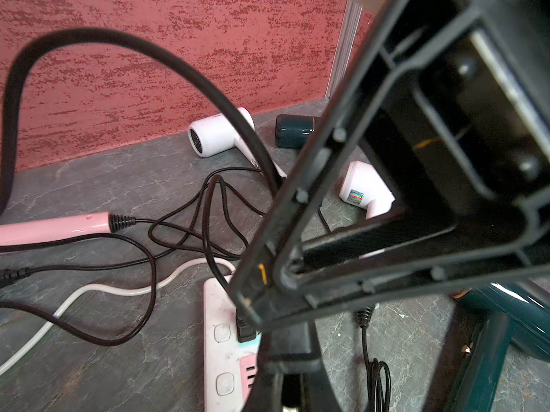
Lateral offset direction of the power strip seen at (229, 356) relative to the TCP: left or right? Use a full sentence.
The power strip seen at (229, 356) lies to the gripper's left.
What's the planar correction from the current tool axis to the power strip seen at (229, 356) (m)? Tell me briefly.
It's 0.059m to the left and 0.139m down.
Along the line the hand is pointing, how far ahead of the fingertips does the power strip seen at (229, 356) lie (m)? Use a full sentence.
The remaining forward travel before the fingers are even with the power strip seen at (229, 356) is 0.077m.
